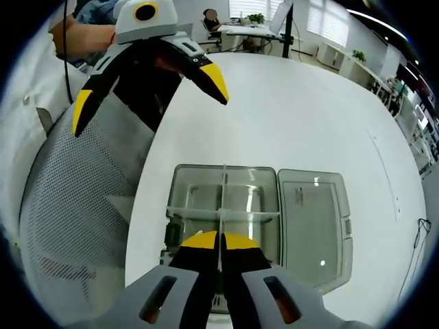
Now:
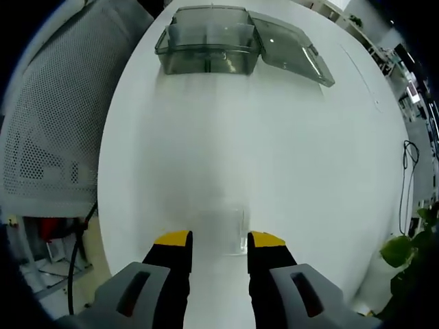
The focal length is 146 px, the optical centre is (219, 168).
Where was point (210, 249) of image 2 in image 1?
out of view
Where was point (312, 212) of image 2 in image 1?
out of view
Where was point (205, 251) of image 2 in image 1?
out of view
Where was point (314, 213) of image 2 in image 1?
out of view
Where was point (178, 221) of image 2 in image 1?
out of view
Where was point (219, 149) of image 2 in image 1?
out of view
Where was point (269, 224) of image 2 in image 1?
out of view
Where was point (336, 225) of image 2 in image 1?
out of view
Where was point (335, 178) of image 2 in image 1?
out of view
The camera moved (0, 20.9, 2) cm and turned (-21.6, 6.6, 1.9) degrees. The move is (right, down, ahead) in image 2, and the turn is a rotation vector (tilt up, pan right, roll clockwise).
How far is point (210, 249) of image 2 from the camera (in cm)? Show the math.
Same point in image 1: out of view, so can't triangulate
Estimated depth ~ 12.5 cm
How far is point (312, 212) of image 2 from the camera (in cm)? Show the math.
Same point in image 1: out of view, so can't triangulate
Estimated depth ~ 13.5 cm
